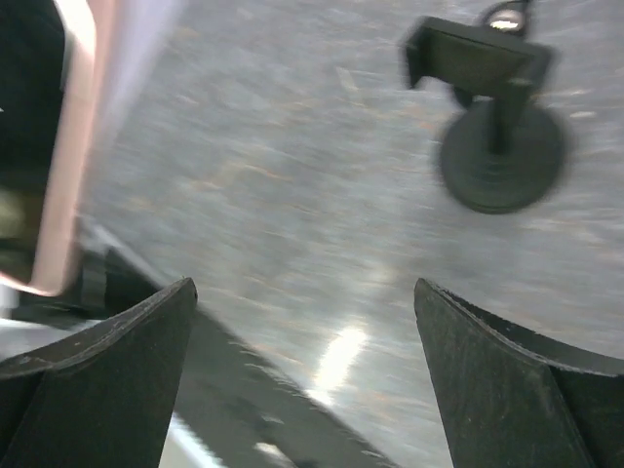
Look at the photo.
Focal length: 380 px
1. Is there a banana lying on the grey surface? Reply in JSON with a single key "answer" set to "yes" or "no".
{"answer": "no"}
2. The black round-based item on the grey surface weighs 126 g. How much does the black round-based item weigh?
126 g
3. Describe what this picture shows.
Two black gripper fingers reach in from the bottom over a mottled grey surface, with a small black round-based stand at the upper right and a blurry dark object with a pinkish edge at the left.
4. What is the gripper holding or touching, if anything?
nothing
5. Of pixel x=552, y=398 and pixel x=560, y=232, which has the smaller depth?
Should be pixel x=552, y=398.
